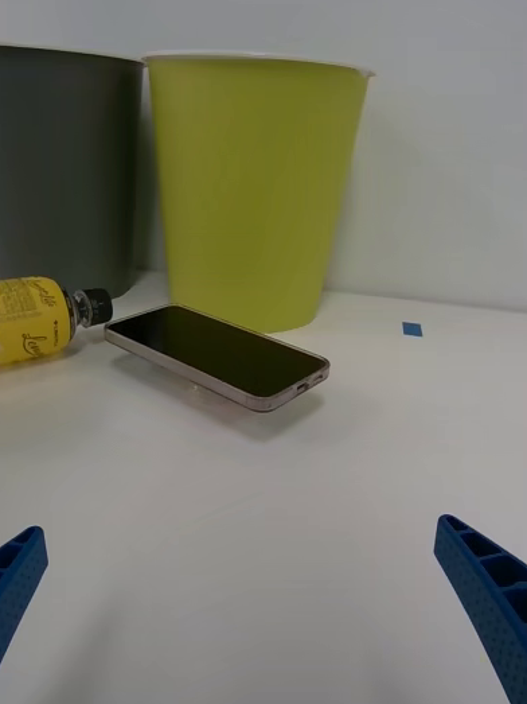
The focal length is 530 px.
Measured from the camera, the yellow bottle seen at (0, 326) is 38 cm away.
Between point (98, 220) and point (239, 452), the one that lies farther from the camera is point (98, 220).
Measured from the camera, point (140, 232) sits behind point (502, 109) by 11 cm.
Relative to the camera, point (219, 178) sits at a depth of 45 cm.
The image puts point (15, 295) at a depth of 39 cm.
